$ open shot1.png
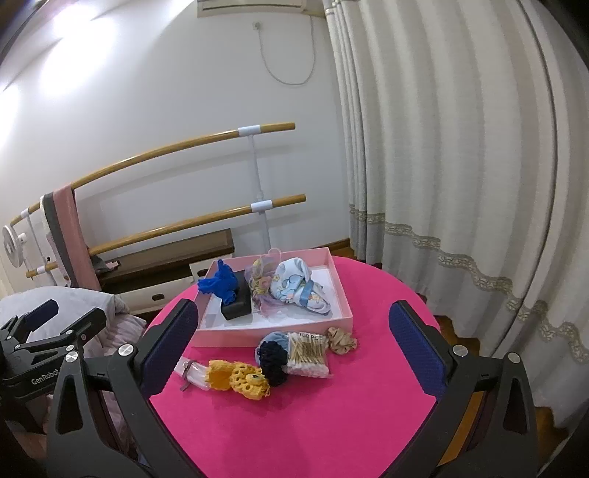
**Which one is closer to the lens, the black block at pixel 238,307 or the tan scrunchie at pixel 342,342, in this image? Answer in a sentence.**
That's the tan scrunchie.

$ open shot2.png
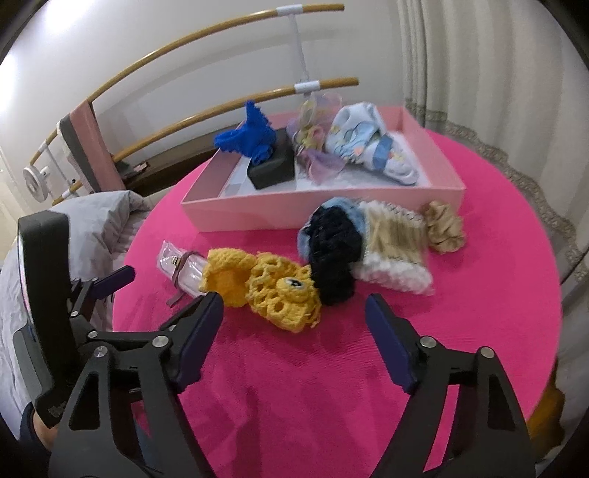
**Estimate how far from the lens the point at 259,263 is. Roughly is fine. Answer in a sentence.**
The depth is 16 centimetres.

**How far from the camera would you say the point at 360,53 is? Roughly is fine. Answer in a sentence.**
That's 115 centimetres.

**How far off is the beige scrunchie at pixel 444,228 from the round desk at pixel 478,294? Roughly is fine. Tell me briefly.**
About 7 centimetres apart.

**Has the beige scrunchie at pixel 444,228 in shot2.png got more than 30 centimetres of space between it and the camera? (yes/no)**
no

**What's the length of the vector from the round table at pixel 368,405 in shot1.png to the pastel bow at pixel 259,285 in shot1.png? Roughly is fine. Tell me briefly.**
Just about 30 centimetres.

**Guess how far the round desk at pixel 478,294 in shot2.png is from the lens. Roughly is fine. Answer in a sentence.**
The depth is 14 centimetres.

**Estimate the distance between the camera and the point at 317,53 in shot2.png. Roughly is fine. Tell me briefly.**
114 centimetres or so.

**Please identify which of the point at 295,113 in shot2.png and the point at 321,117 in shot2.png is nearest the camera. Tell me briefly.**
Going with the point at 321,117 in shot2.png.

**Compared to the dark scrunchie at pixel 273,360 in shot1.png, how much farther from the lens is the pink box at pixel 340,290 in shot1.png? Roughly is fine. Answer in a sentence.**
My estimate is 14 centimetres.

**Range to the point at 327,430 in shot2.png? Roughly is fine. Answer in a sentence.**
It's 11 centimetres away.

